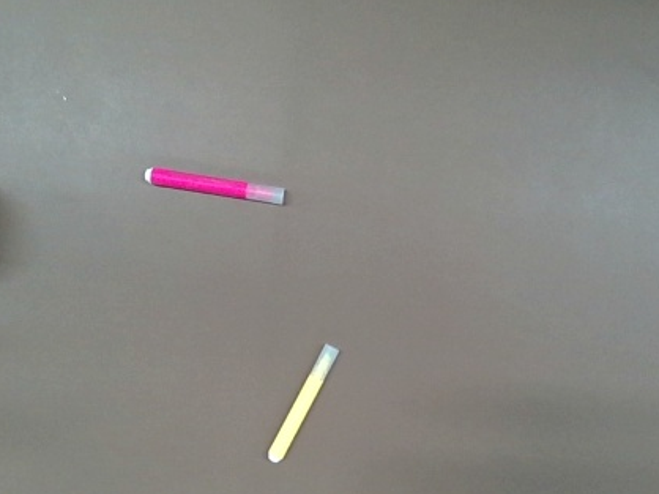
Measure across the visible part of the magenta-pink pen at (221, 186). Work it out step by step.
Actual size ≈ 13.4 cm
Opposite edges: (144, 174), (282, 197)
Apparent size = √((282 − 144)² + (197 − 174)²) = 140 px
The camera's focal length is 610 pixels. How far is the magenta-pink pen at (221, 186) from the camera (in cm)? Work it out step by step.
Depth = focal length × actual size ÷ apparent size = 610 × 13.4 ÷ 140 = 58.4 cm
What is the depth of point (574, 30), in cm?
56.8
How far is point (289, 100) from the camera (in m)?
0.578
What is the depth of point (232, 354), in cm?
61.5
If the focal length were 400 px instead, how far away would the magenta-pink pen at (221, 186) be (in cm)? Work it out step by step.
Depth = focal length × actual size ÷ apparent size = 400 × 13.4 ÷ 140 = 38.3 cm
